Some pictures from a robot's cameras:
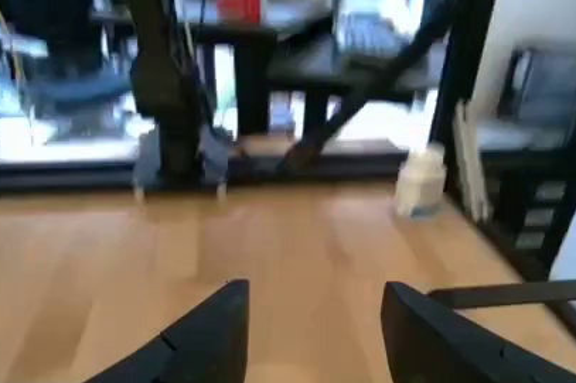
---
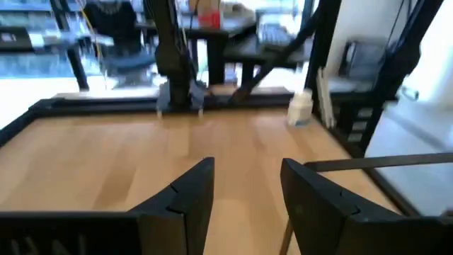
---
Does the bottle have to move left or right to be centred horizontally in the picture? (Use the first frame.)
left
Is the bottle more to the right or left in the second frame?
right
